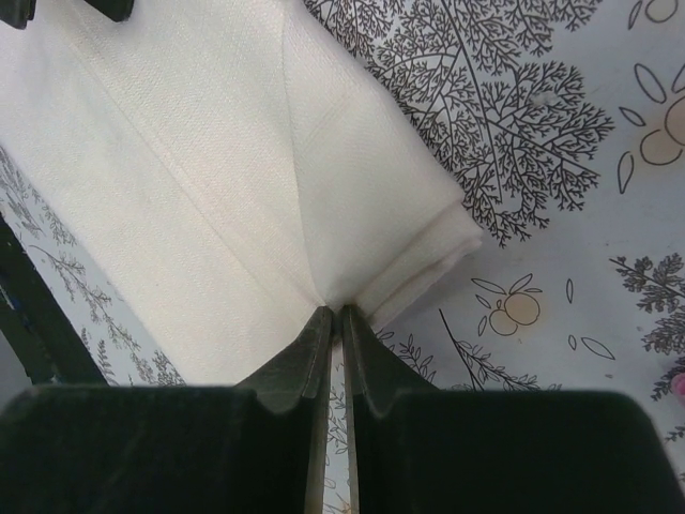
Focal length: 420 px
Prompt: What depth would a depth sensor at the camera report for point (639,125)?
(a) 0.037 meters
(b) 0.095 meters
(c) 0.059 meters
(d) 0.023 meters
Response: b

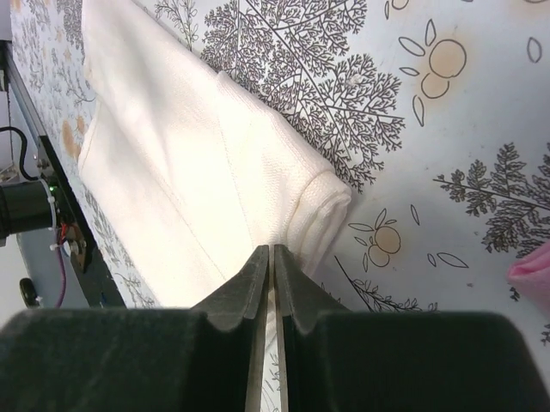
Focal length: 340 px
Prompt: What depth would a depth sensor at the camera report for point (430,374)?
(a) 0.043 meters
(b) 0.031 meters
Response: b

